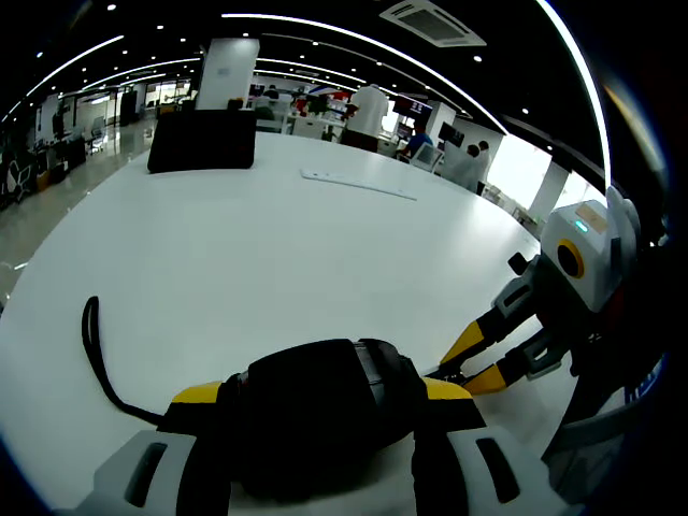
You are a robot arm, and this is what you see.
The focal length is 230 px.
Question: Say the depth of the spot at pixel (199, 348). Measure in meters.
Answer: 0.132 meters

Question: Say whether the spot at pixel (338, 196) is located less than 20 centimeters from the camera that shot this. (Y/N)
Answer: N

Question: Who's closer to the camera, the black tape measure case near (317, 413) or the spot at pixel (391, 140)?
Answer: the black tape measure case near (317, 413)

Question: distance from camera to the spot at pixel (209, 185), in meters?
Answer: 0.315 meters

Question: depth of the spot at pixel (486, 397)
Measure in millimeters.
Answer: 153 millimeters

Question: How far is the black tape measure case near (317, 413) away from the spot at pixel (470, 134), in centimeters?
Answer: 723.3 centimeters

